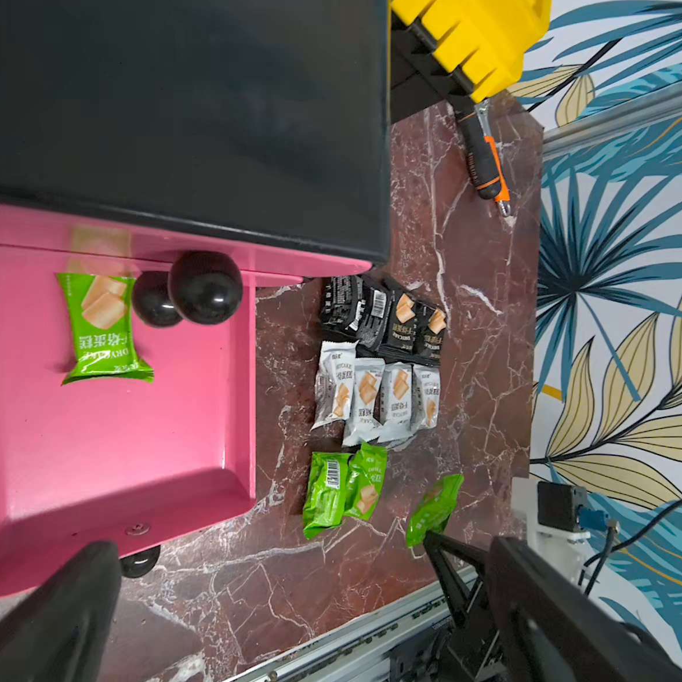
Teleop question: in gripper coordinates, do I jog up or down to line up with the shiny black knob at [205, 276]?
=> up
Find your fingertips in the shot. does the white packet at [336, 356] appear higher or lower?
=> higher
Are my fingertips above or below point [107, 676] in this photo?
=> above
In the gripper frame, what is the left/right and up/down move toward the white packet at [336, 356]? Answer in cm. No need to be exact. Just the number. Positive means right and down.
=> 3, 10
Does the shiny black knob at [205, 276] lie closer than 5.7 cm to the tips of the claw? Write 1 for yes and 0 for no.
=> 0
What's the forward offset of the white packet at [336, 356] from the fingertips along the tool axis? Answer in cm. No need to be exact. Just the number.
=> 27
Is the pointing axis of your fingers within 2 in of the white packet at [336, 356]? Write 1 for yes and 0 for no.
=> 0
